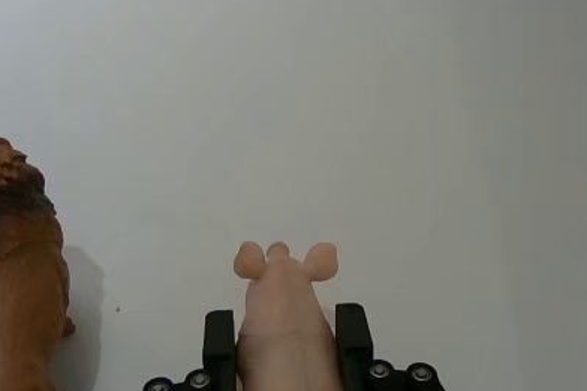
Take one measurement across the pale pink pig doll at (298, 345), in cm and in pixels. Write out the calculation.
Real size ≈ 2.6 cm
Endpoints: (239, 351), (333, 343)
Apparent size = √((333 - 239)² + (351 - 343)²) = 94 px
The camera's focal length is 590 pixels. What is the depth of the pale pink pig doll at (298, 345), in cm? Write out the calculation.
Distance from the camera = focal length × real size / apparent size = 590 × 2.6 / 94 = 16.3 cm
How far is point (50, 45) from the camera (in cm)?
27.7
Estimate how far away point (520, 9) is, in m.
0.34
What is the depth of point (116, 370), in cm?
19.2
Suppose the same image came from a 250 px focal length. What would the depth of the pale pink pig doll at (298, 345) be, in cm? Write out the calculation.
Distance from the camera = focal length × real size / apparent size = 250 × 2.6 / 94 = 6.9 cm
